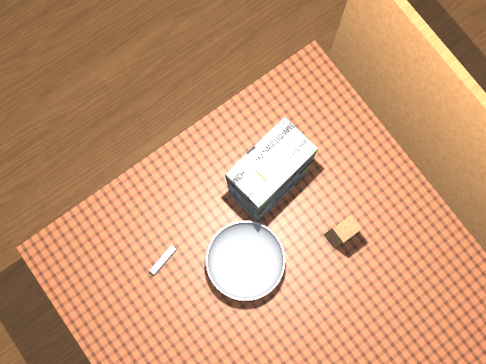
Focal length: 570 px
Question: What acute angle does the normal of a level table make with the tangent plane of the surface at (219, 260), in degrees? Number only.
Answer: 36

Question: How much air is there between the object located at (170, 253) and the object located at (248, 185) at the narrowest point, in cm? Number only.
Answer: 16.0

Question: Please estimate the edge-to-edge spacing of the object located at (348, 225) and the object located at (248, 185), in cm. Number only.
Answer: 11.6

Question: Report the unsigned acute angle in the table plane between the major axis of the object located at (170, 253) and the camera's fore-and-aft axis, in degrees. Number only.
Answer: 45

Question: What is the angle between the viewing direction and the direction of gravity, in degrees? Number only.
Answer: 10

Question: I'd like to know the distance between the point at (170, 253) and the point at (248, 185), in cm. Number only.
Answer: 30.1

